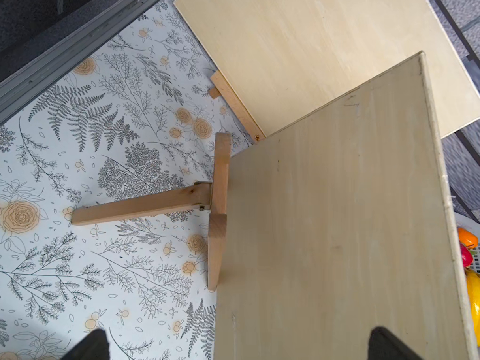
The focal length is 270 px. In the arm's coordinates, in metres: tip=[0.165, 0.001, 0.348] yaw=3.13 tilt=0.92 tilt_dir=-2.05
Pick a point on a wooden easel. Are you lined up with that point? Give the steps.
Wooden easel: at (204, 195)
Spot straight below the gripper: (112, 296)
Error right in the picture ~ 0.044 m
Error up in the picture ~ 0.092 m
Picture right, in the arm's axes = (cos(yaw), sin(yaw)) = (cos(3.13), sin(3.13)) = (-1.000, 0.012)
Picture up, in the arm's axes = (-sin(yaw), cos(yaw)) = (-0.012, -1.000)
Move = error right * picture right + error up * picture up = 0.044 * (-1.000, 0.012) + 0.092 * (-0.012, -1.000) = (-0.045, -0.091) m
New position = tip + move = (0.165, 0.001) + (-0.045, -0.091) = (0.120, -0.090) m
Distance to move = sqrt((-0.045)**2 + (-0.091)**2) = 0.102 m
Lined up (within 0.02 m)? 0.102 >= 0.02, so no
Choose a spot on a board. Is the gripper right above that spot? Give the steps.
Board: at (341, 261)
Spot straight below the gripper: (112, 296)
Error right in the picture ~ 0.162 m
Error up in the picture ~ 0.035 m
Picture right, in the arm's axes = (cos(yaw), sin(yaw)) = (cos(3.13), sin(3.13)) = (-1.000, 0.012)
Picture up, in the arm's axes = (-sin(yaw), cos(yaw)) = (-0.012, -1.000)
Move = error right * picture right + error up * picture up = 0.162 * (-1.000, 0.012) + 0.035 * (-0.012, -1.000) = (-0.162, -0.033) m
New position = tip + move = (0.165, 0.001) + (-0.162, -0.033) = (0.003, -0.032) m
Distance to move = sqrt((-0.162)**2 + (-0.033)**2) = 0.165 m
Lined up (within 0.02 m)? 0.165 >= 0.02, so no
